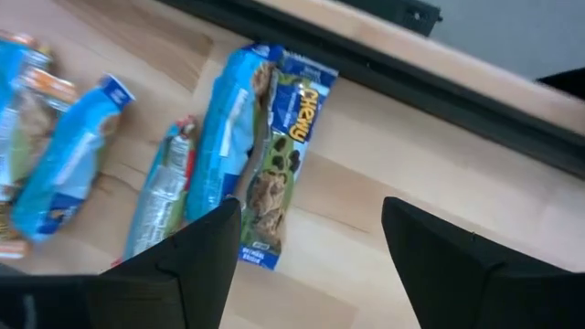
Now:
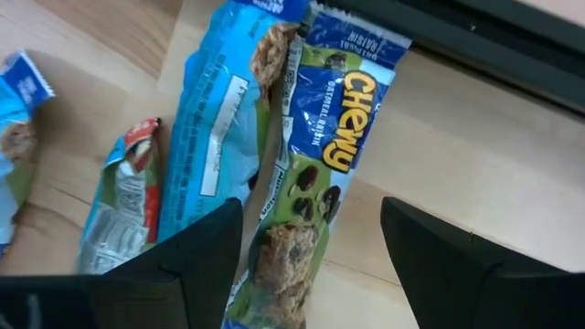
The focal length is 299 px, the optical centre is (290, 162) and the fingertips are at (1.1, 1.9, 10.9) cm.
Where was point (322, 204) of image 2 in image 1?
[289, 160]
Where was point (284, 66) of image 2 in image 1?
[269, 84]
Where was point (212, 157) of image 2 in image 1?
[227, 135]
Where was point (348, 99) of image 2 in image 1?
[303, 102]
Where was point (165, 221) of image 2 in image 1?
[198, 172]
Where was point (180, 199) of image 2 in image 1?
[208, 158]
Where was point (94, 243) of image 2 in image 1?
[152, 188]
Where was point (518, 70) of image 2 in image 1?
[393, 88]
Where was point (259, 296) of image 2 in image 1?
[251, 218]
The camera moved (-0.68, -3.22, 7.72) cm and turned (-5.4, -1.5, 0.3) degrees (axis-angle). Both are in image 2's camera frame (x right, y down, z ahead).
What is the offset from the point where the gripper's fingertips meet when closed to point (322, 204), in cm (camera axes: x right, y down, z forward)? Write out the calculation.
In image 1: (289, 160)
Lens distortion: small
With the camera's turn undone = (289, 160) rotated by (5.4, 1.5, -0.3) degrees = (297, 132)
Disparity in y = 132 - 204 = -72 px
Pixels from centre = 132 - 162 = -30 px
Depth = (focal length * move down - pixels from centre * move ahead) / disparity = (299 * (-3.22) - (-30) * 7.72) / (-72) = (-962.78 - (-231.6)) / (-72) = -731.18 / (-72) = 10.2 cm
Right of the camera = (x - centre x) * depth / focal length = (322 - 290) * 10.2 / 299 = 1.1 cm
Down from the camera = (y - centre y) * depth / focal length = (204 - 162) * 10.2 / 299 = 1.4 cm
From the fingertips = (right, down, depth) - fingertips = (1.1, 1.4, 10.2) - (1.1, 1.9, 10.9) = (0.0, -0.5, -0.7) cm
Between the fingers? yes
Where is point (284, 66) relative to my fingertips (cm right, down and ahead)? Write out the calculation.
In image 1: (269, 84)
Lens distortion: small
With the camera's turn undone = (269, 84) rotated by (5.4, 1.5, -0.3) degrees = (276, 53)
Disparity in y = 53 - 66 = -13 px
Pixels from centre = 53 - 162 = -109 px
Depth = (focal length * move down - pixels from centre * move ahead) / disparity = (299 * (-3.22) - (-109) * 7.72) / (-13) = (-962.78 - (-841.48)) / (-13) = -121.3 / (-13) = 9.3 cm
Right of the camera = (x - centre x) * depth / focal length = (284 - 290) * 9.3 / 299 = -0.2 cm
Down from the camera = (y - centre y) * depth / focal length = (66 - 162) * 9.3 / 299 = -3.0 cm
From the fingertips = (right, down, depth) - fingertips = (-0.2, -3.0, 9.3) - (1.1, 1.9, 10.9) = (-1.3, -4.9, -1.6) cm
Between the fingers? no
